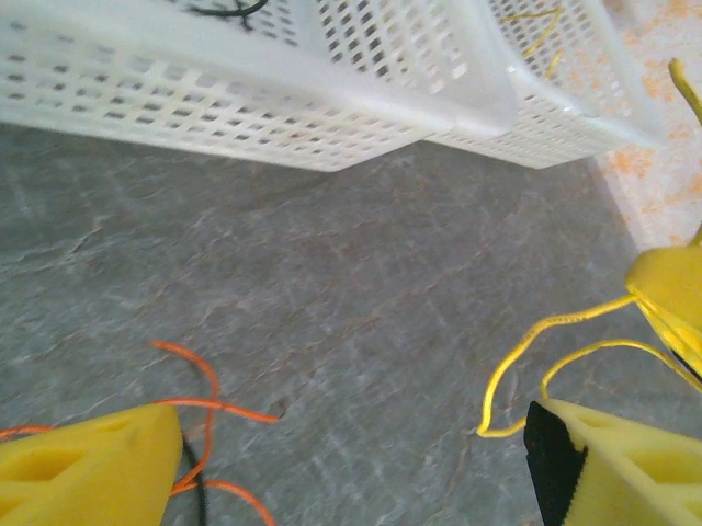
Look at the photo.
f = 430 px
Query: In image space from the wrist cam, does the gripper go up or down toward the white basket @ (x=332, y=84)? Reply in plain English.
Result: Needs to go up.
Query: How far does the TCP still need to travel forward to reach the level of the white basket @ (x=332, y=84)? Answer in mm. Reply in plain English.
Result: 73 mm.
